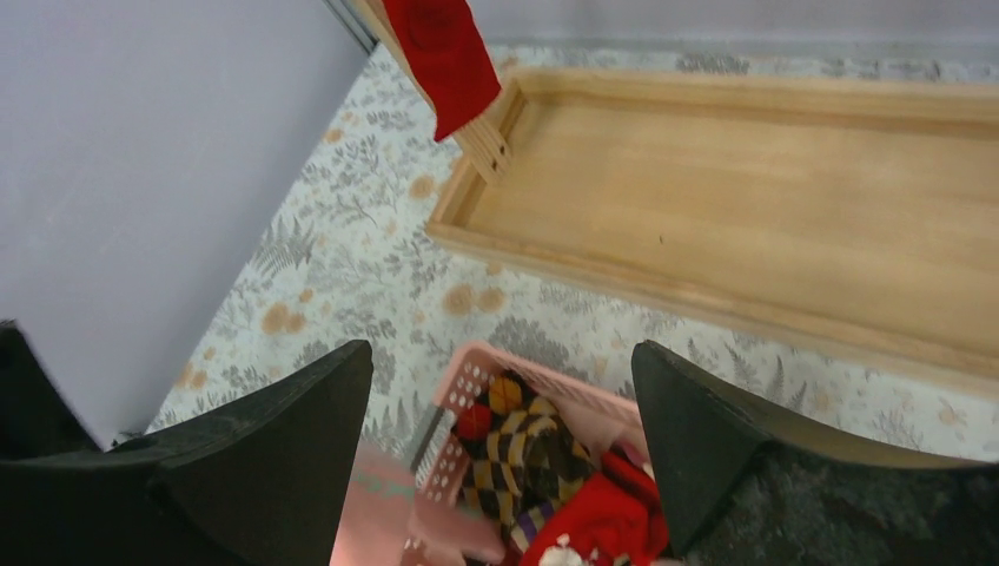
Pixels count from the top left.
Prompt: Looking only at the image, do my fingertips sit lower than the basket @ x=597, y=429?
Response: No.

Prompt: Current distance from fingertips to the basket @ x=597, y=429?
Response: Around 0.338 m, I'd say.

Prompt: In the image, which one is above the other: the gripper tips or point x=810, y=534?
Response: In the image, the gripper tips are above point x=810, y=534.

